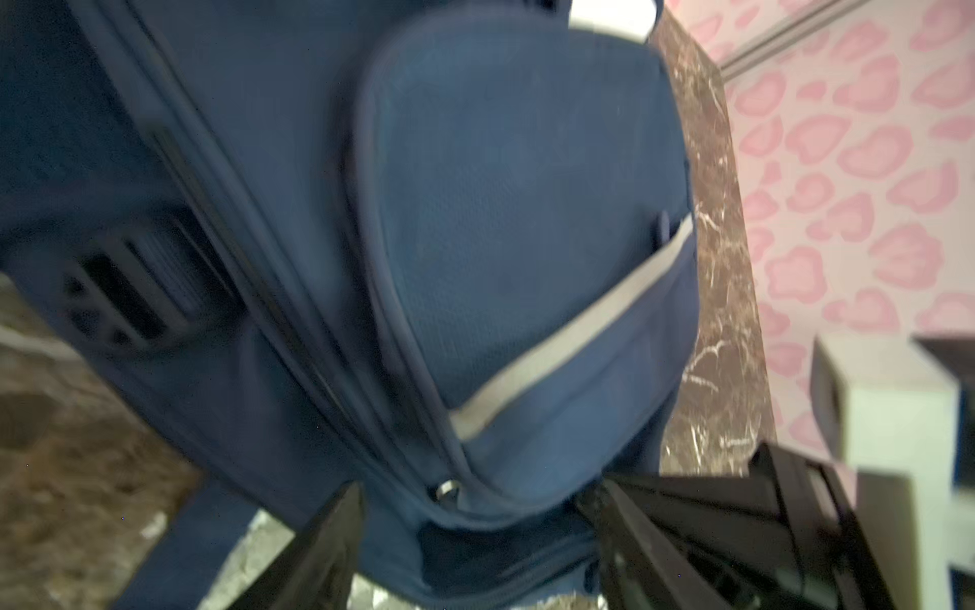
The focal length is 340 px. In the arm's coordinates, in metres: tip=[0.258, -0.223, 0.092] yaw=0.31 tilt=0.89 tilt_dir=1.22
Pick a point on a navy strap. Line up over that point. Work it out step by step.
Navy strap: at (170, 583)
Going straight down, the gripper lands at: (452, 492)
Error right in the image ≈ -0.063 m
Error up in the image ≈ -0.033 m
Image right, in the arm's axes = (cos(yaw), sin(yaw)) = (cos(0.31), sin(0.31)) = (0.952, 0.305)
Image up, in the arm's axes = (-sin(yaw), cos(yaw)) = (-0.305, 0.952)
Move = error right · image right + error up · image up = -0.063 · (0.952, 0.305) + (-0.033) · (-0.305, 0.952) = (-0.050, -0.051) m
New position = tip + move = (0.258, -0.223) + (-0.050, -0.051) = (0.208, -0.274) m
Distance to move = √((-0.050)² + (-0.051)²) = 0.071 m
Lined up before moving (within 0.02 m)? 0.071 ≥ 0.02, so no
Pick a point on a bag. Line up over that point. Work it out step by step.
Bag: at (347, 217)
Going straight down, the gripper lands at: (452, 492)
Error right in the image ≈ -0.034 m
Error up in the image ≈ 0.073 m
Image right, in the arm's axes = (cos(yaw), sin(yaw)) = (cos(0.31), sin(0.31)) = (0.952, 0.305)
Image up, in the arm's axes = (-sin(yaw), cos(yaw)) = (-0.305, 0.952)
Move = error right · image right + error up · image up = -0.034 · (0.952, 0.305) + 0.073 · (-0.305, 0.952) = (-0.055, 0.059) m
New position = tip + move = (0.258, -0.223) + (-0.055, 0.059) = (0.203, -0.164) m
Distance to move = √((-0.055)² + 0.059²) = 0.081 m
Lined up before moving (within 0.02 m)? 0.081 ≥ 0.02, so no
